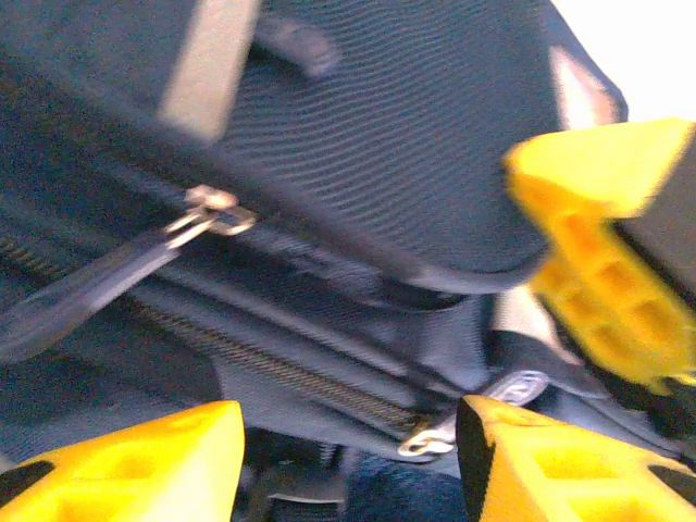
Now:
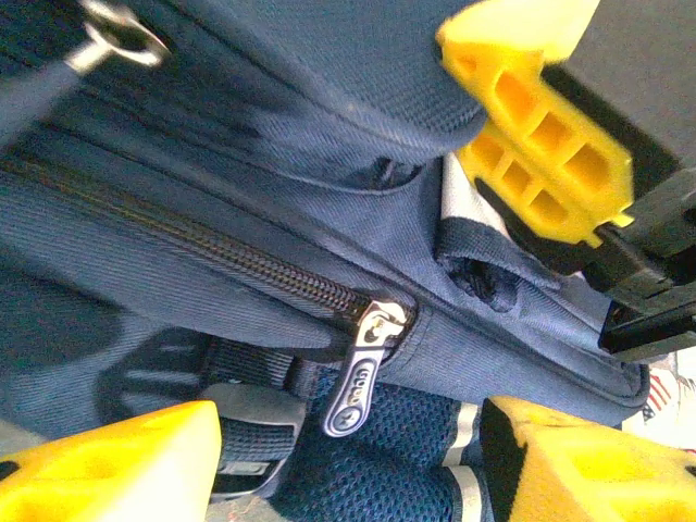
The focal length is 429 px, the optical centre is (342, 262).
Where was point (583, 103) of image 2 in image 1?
moved
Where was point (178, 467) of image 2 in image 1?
on the gripper
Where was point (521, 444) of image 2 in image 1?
on the gripper
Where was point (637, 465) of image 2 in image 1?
on the gripper
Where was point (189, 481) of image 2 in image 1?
on the gripper
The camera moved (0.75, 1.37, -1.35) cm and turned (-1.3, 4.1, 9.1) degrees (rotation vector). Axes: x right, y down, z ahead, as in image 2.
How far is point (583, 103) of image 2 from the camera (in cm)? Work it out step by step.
Match in image 1: it moved, so can't triangulate
Depth by eye ≈ 8.8 cm
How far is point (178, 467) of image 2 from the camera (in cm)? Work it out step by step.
Match in image 1: it moves with the camera, so can't triangulate
Depth by eye ≈ 7.6 cm
